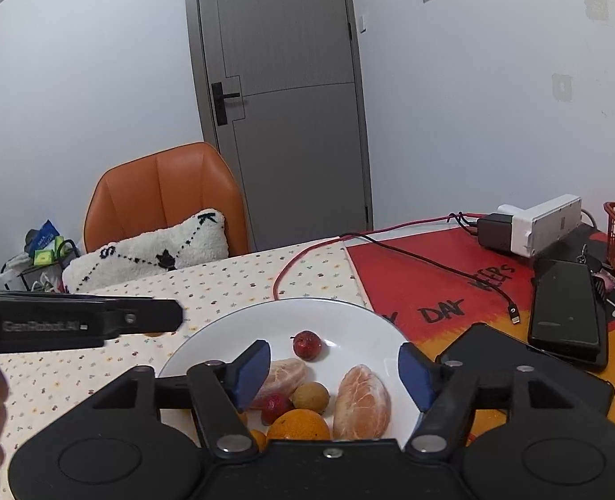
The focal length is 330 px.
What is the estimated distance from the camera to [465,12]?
0.667 m

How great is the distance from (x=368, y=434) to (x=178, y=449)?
172 mm

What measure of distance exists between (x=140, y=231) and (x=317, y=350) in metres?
0.780

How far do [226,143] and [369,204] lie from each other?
91.2cm

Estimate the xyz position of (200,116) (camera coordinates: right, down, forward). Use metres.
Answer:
(-0.580, -0.714, 1.620)

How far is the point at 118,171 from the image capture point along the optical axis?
0.852m

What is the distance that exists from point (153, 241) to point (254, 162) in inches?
42.72

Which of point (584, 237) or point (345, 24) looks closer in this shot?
point (584, 237)

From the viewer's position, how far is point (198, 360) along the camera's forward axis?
272 mm

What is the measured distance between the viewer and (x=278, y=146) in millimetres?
1756

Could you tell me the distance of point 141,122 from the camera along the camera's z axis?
5.189ft

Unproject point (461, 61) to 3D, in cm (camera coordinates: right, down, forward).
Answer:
(43.2, -55.6, 77.6)

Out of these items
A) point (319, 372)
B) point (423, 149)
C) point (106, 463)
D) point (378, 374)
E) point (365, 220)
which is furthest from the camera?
point (365, 220)

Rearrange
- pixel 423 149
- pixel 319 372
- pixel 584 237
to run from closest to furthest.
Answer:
pixel 319 372
pixel 584 237
pixel 423 149

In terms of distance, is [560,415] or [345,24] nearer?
[560,415]

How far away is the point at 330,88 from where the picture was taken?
166.6 centimetres

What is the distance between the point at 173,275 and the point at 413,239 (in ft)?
1.235

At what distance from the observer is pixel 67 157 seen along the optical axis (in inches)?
61.08

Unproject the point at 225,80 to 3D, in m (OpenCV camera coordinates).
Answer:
(-0.447, -0.894, 1.561)

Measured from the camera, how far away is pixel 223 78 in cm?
155.4

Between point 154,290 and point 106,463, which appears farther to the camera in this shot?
point 154,290

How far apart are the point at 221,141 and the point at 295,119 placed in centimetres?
41.8

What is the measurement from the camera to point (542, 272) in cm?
31.9
